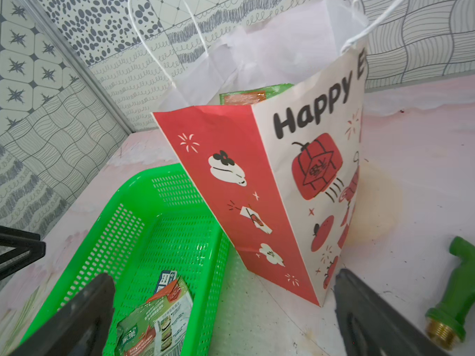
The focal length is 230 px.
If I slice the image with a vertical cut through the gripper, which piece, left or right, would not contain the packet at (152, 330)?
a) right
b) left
a
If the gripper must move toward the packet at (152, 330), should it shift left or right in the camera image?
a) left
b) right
a
